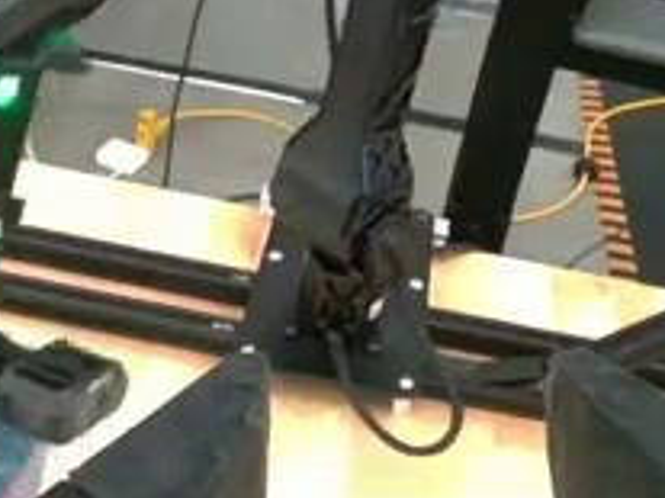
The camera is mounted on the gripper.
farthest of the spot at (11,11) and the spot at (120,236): The spot at (120,236).
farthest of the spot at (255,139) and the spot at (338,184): The spot at (255,139).
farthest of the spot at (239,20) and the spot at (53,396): The spot at (239,20).
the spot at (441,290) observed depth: 787 millimetres.
